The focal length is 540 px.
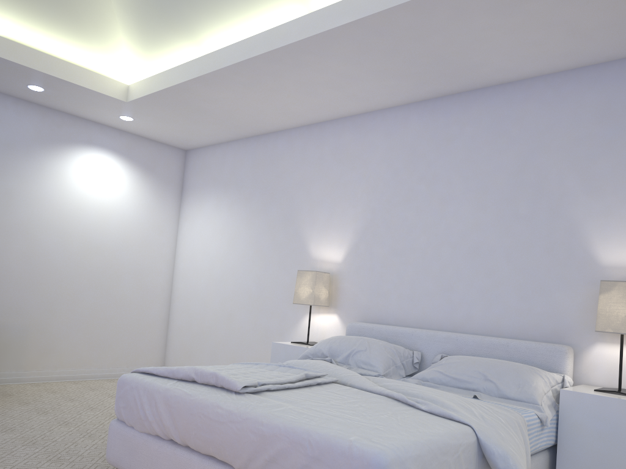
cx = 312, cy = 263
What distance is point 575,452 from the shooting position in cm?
271

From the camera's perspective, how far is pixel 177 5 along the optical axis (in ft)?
12.5

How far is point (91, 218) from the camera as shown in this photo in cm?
526

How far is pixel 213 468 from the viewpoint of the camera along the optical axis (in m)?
2.12

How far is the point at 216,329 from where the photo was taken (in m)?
5.36

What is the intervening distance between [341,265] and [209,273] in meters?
1.73

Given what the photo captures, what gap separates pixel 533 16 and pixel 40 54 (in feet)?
11.4

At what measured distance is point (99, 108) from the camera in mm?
4845

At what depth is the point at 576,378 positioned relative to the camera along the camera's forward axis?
3.13 m

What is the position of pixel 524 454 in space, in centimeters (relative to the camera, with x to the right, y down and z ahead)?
(86, 77, 219)

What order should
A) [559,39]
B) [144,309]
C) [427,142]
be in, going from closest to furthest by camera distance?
[559,39]
[427,142]
[144,309]

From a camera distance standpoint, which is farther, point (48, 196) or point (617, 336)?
point (48, 196)

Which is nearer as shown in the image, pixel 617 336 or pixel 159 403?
pixel 159 403

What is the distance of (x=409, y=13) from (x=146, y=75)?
2628 mm

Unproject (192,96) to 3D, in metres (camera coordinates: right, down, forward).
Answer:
(-0.96, -1.34, 4.34)

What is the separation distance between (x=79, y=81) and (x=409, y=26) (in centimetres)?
274

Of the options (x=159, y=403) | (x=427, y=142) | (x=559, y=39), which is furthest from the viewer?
(x=427, y=142)

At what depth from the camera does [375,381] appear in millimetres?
2905

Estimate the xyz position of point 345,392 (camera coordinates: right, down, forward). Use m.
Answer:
(0.15, 0.60, 2.54)

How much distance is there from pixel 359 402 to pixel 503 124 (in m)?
2.24

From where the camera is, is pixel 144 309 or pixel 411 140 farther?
pixel 144 309

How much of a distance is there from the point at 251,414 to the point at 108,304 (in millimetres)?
3823

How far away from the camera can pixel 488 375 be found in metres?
2.95
